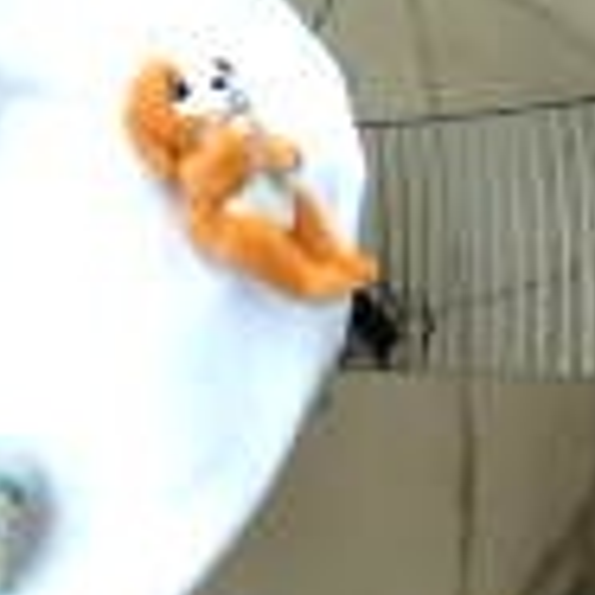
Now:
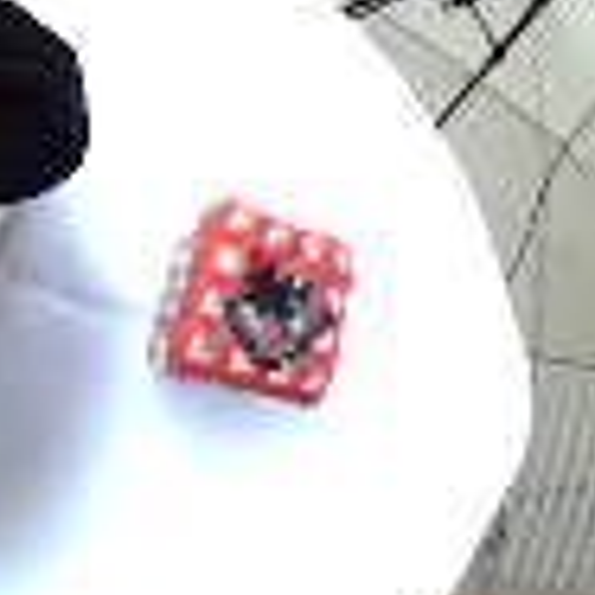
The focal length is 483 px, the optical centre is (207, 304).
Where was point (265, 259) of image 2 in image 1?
out of view
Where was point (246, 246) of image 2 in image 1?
out of view
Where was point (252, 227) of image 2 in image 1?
out of view
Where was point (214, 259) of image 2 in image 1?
out of view
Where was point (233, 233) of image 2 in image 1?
out of view
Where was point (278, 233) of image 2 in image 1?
out of view
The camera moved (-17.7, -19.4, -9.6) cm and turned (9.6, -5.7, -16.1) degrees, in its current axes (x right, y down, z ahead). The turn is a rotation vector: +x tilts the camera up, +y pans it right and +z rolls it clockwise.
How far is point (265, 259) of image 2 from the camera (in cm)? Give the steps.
In image 1: out of view, so can't triangulate
Estimated depth ≈ 27.3 cm
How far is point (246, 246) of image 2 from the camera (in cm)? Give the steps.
In image 1: out of view, so can't triangulate
Estimated depth ≈ 27.0 cm
